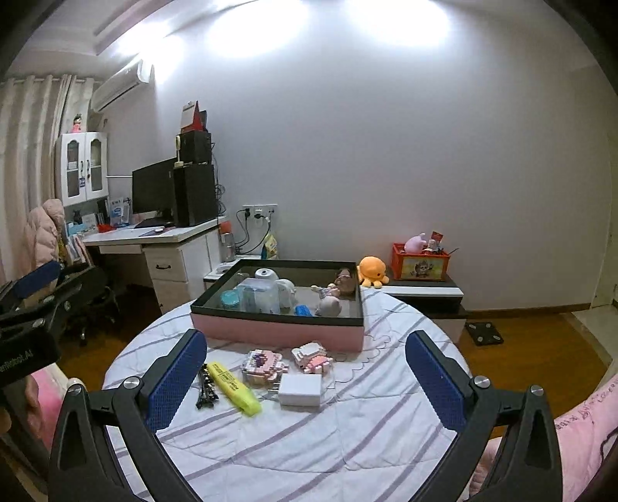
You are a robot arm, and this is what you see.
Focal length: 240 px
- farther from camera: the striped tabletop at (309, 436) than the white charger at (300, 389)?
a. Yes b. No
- b. No
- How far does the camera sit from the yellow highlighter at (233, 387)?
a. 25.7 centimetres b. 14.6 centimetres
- a. 25.7 centimetres
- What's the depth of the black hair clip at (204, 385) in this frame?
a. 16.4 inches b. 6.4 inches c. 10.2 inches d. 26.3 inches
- c. 10.2 inches
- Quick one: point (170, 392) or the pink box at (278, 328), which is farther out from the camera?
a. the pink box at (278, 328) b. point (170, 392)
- a. the pink box at (278, 328)
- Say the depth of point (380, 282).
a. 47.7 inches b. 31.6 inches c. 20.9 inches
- a. 47.7 inches
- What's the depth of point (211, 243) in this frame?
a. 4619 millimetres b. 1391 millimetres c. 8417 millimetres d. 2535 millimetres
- b. 1391 millimetres
